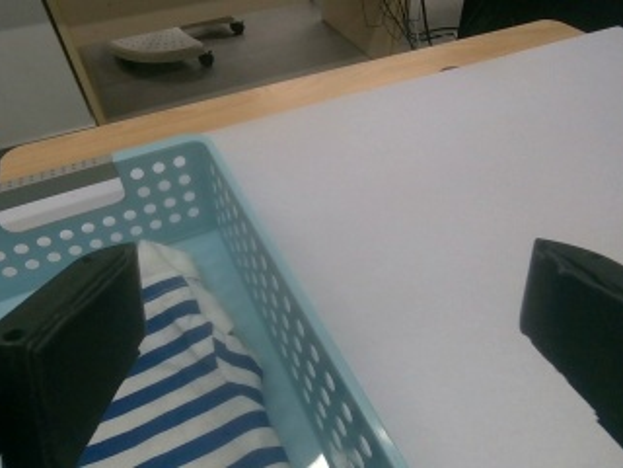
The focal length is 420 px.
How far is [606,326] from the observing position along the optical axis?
0.074 metres

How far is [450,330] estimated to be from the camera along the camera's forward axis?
284 mm

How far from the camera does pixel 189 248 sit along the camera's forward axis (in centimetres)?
32.3

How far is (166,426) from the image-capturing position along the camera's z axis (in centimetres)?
21.5

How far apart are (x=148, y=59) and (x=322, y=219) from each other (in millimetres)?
1627

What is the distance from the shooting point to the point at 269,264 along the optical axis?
8.78 inches

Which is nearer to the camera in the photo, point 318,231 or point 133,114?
point 318,231

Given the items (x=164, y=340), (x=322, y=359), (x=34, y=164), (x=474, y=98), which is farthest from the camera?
(x=474, y=98)

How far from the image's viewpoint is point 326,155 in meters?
0.407

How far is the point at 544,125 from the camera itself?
44.2cm

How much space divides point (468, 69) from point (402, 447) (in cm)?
44.8

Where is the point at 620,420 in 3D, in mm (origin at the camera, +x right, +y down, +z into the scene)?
(52, 31, 74)

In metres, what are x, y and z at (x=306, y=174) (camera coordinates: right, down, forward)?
(-0.005, -0.054, 0.388)

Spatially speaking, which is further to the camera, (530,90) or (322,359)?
(530,90)

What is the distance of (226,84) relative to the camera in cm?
166.0

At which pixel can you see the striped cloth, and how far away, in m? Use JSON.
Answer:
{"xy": [185, 389], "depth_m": 0.225}

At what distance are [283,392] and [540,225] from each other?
246 mm

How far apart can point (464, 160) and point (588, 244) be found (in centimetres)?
12.4
